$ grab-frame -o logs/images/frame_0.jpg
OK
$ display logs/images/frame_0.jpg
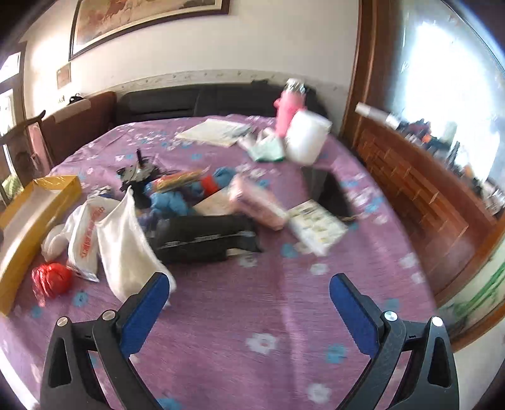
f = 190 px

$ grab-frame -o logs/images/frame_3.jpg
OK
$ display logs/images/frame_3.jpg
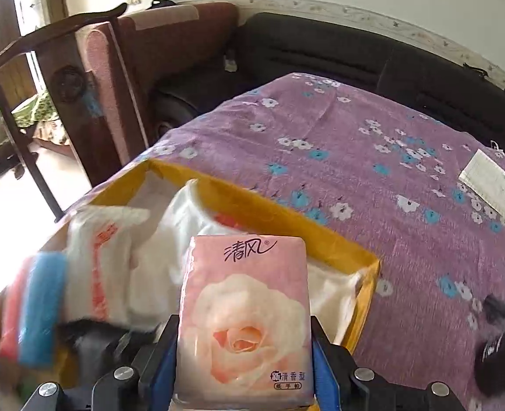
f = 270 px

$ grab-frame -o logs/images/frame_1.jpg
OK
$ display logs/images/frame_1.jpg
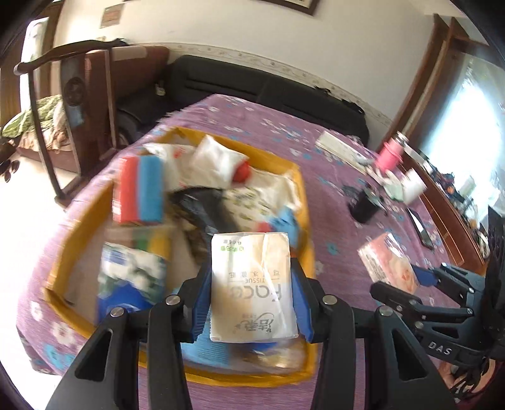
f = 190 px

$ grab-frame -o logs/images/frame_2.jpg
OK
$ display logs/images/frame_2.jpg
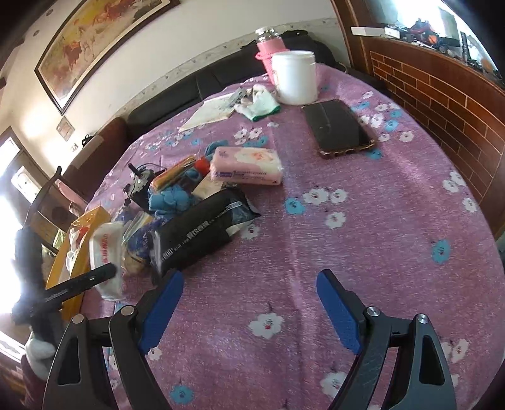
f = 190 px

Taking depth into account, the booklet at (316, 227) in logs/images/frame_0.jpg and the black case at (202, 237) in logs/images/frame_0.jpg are 5.5 inches apart.
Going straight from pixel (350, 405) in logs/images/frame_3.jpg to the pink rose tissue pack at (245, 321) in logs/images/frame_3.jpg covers 2.0 inches.
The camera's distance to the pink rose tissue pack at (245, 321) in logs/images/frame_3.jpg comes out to 3.8 inches.
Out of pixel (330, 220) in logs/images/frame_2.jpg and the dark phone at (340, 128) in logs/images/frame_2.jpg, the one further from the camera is the dark phone at (340, 128) in logs/images/frame_2.jpg.
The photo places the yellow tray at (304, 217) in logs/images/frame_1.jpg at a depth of 9.3 inches.
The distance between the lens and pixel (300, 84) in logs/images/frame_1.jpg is 53.7 inches.
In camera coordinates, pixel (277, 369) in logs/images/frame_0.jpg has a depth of 5.1 inches.
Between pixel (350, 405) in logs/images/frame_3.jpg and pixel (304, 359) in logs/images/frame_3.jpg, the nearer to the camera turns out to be pixel (350, 405) in logs/images/frame_3.jpg.
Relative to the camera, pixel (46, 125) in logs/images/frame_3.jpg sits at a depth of 58.4 inches.
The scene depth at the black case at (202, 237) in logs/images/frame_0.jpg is 7.7 inches.
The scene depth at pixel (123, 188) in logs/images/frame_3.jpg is 9.2 inches.
